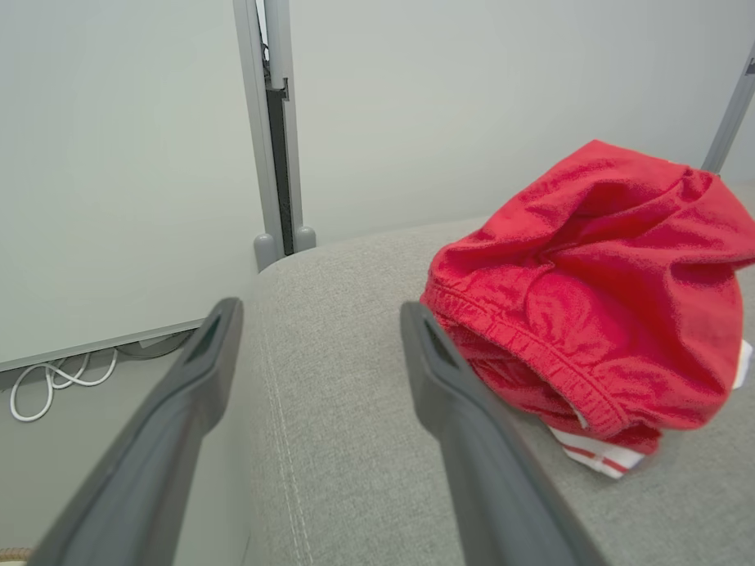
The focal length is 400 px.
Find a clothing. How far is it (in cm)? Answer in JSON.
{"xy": [590, 294], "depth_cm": 22.5}
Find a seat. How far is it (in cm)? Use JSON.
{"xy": [336, 458], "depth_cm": 24.5}
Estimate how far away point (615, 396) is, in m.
0.189
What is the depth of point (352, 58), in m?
0.621
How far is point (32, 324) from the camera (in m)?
0.704
